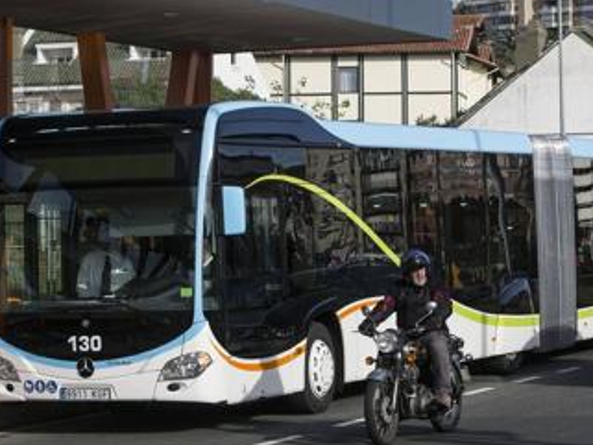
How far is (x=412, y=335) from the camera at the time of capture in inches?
596

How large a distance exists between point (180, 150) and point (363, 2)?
9838 millimetres

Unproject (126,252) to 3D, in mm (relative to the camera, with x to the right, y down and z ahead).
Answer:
(-1647, 286, 16102)

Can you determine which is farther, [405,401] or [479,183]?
[479,183]

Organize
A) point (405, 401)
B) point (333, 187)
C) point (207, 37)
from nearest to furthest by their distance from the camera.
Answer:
point (405, 401)
point (333, 187)
point (207, 37)

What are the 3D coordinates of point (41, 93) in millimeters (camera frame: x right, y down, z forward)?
(-6883, -3491, 44796)

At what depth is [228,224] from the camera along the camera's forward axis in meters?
15.4

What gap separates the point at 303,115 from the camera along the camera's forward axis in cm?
1796

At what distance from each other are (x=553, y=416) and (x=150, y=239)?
438 centimetres

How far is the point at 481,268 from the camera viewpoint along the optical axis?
863 inches

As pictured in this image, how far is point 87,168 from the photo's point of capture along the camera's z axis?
16369 mm

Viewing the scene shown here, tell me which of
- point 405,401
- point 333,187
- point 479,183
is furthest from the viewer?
point 479,183

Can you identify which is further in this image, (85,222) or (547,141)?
(547,141)

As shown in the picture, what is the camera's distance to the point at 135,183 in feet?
53.1

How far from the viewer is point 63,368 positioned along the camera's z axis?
1602cm

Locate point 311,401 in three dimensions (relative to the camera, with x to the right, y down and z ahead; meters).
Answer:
(0.15, 1.87, 17.38)

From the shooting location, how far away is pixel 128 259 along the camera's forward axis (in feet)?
52.8

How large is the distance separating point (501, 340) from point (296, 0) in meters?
5.65

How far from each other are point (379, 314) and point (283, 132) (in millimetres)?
3261

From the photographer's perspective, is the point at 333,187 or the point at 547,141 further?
the point at 547,141

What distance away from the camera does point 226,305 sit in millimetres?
16061

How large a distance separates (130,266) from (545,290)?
9.29 m

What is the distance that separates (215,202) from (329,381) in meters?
2.75
